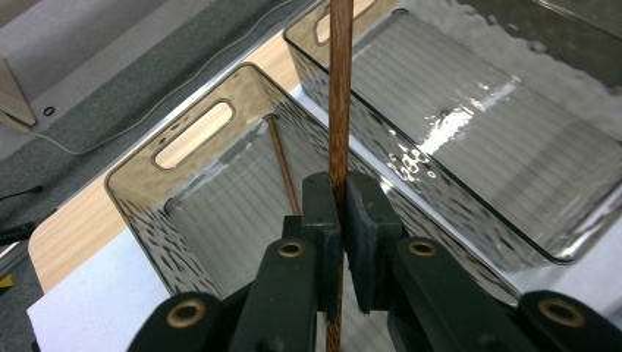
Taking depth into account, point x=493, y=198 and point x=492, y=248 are 0.05 metres apart.
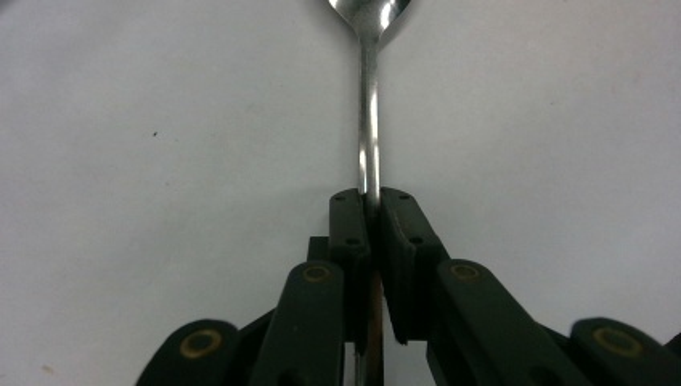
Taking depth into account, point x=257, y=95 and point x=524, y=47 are 0.09 metres apart.
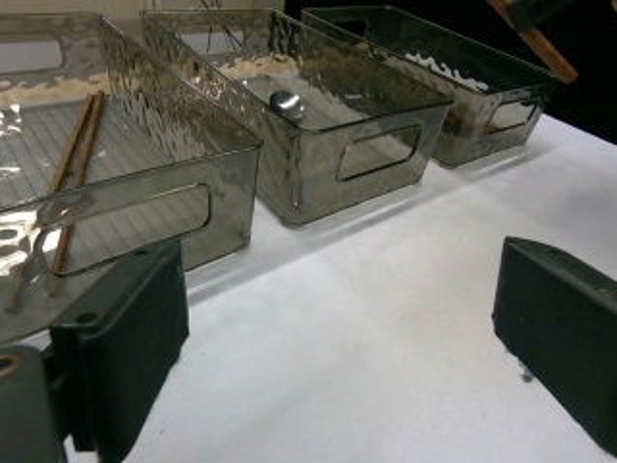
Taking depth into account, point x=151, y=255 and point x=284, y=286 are 0.17 metres apart.
